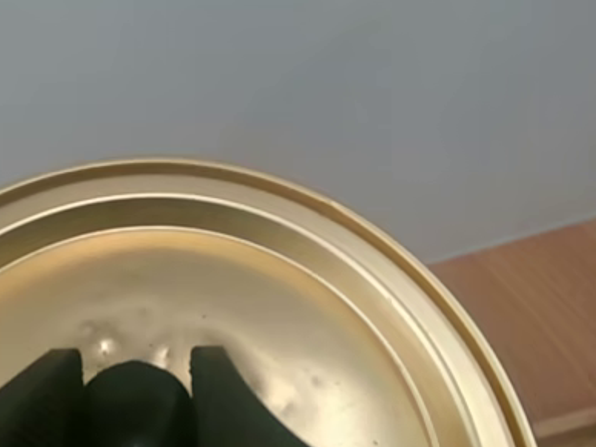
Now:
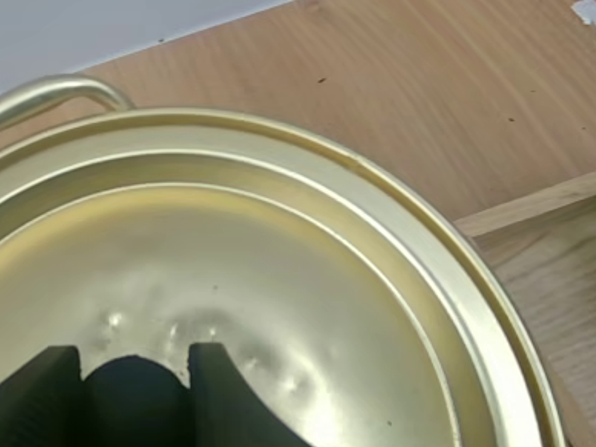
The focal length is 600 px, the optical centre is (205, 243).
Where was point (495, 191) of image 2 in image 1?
[546, 411]
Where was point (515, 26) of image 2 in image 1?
[558, 297]
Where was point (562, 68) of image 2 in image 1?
[593, 328]
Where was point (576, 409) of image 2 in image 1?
out of view
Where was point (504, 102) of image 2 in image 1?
[551, 349]
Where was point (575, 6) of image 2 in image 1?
out of view
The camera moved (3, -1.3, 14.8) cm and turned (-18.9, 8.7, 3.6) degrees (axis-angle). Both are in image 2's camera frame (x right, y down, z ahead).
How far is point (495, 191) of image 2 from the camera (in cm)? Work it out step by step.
In image 1: (546, 411)
Lens distortion: small
Without the rotation = (546, 411) rotated by (18.9, -8.7, -3.6) degrees = (429, 187)
Shift in x = 429 - 495 = -66 px
Pixels from centre = 429 - 205 = 224 px
Depth = (focal length * move right - pixels from centre * move ahead) / shift = (600 * 3 - 224 * 14.8) / (-66) = (1800 - 3315.2) / (-66) = -1515.2 / (-66) = 23.0 cm
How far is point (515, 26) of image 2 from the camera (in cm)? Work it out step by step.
In image 1: (558, 297)
Lens distortion: small
Without the rotation = (558, 297) rotated by (18.9, -8.7, -3.6) degrees = (449, 80)
Shift in x = 449 - 515 = -66 px
Pixels from centre = 449 - 205 = 244 px
Depth = (focal length * move right - pixels from centre * move ahead) / shift = (600 * 3 - 244 * 14.8) / (-66) = (1800 - 3611.2) / (-66) = -1811.2 / (-66) = 27.4 cm
